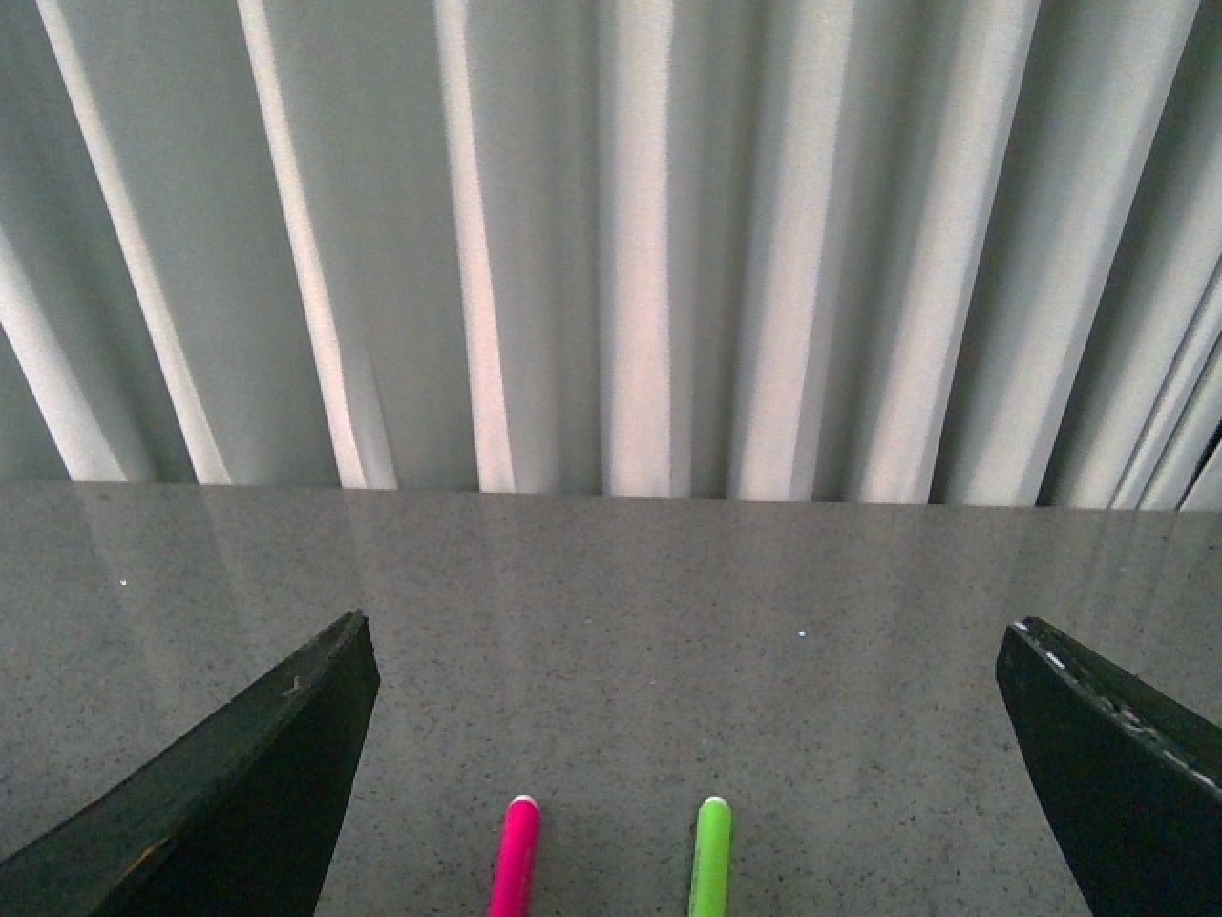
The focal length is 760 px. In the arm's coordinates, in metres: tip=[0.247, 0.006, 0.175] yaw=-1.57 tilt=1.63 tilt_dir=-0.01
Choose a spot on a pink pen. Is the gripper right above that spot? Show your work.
Pink pen: pixel (516, 864)
Going straight down, the gripper lands: below the picture
Gap right in the picture ≈ -0.058 m
Gap up in the picture ≈ 0.151 m
Picture right, in the arm's axes = (cos(yaw), sin(yaw)) = (cos(-1.57), sin(-1.57)) = (0.001, -1.000)
Picture up, in the arm's axes = (-sin(yaw), cos(yaw)) = (1.000, 0.001)
Move = gap right × picture right + gap up × picture up = -0.058 × (0.001, -1.000) + 0.151 × (1.000, 0.001) = (0.151, 0.058) m
New position = tip + move = (0.247, 0.006) + (0.151, 0.058) = (0.398, 0.064) m
Distance to move = √(0.151² + 0.058²) = 0.162 m
Lined up (within 0.02 m)? 0.162 ≥ 0.02, so no
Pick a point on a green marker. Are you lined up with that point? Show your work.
Green marker: pixel (711, 864)
Going straight down, the gripper lands: below the picture
Gap right in the picture ≈ 0.032 m
Gap up in the picture ≈ 0.151 m
Picture right, in the arm's axes = (cos(yaw), sin(yaw)) = (cos(-1.57), sin(-1.57)) = (0.001, -1.000)
Picture up, in the arm's axes = (-sin(yaw), cos(yaw)) = (1.000, 0.001)
Move = gap right × picture right + gap up × picture up = 0.032 × (0.001, -1.000) + 0.151 × (1.000, 0.001) = (0.151, -0.032) m
New position = tip + move = (0.247, 0.006) + (0.151, -0.032) = (0.398, -0.026) m
Distance to move = √(0.151² + (-0.032)²) = 0.154 m
Lined up (within 0.02 m)? 0.154 ≥ 0.02, so no
